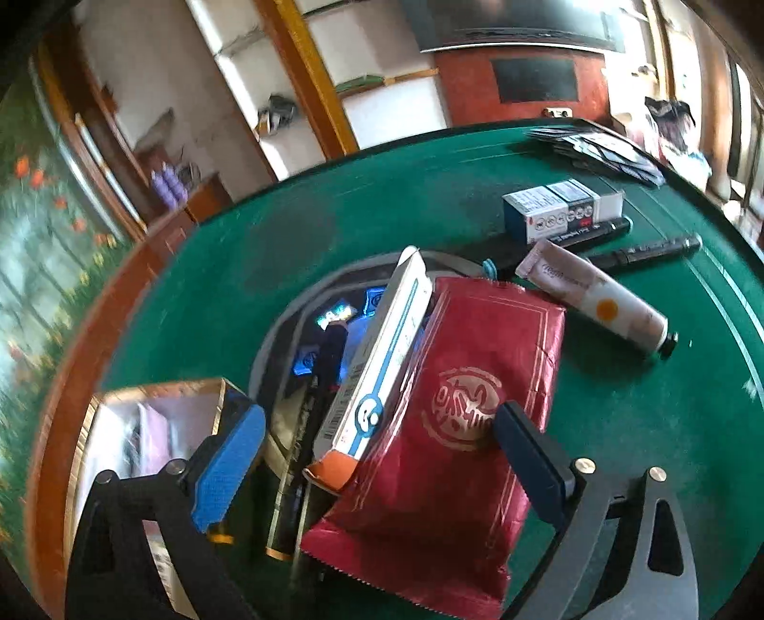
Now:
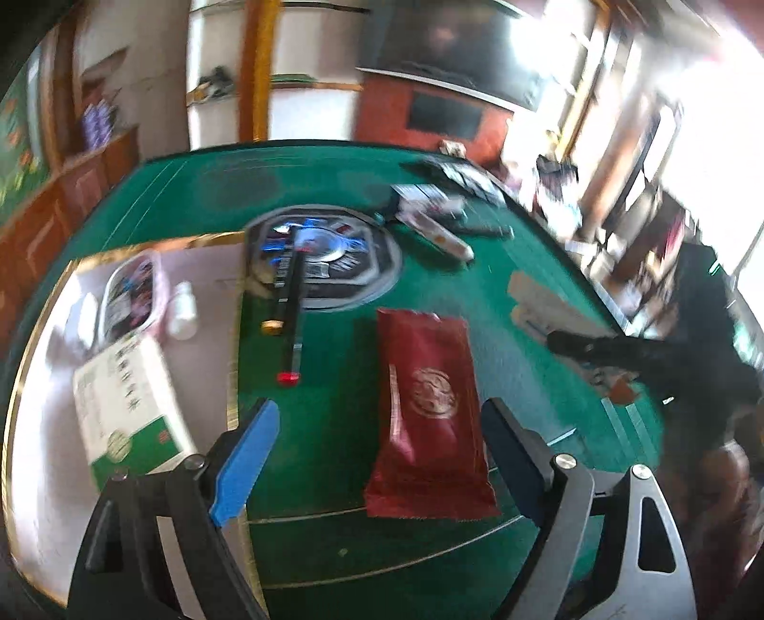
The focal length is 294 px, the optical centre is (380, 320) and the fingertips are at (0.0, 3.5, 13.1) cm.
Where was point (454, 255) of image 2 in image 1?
[638, 343]
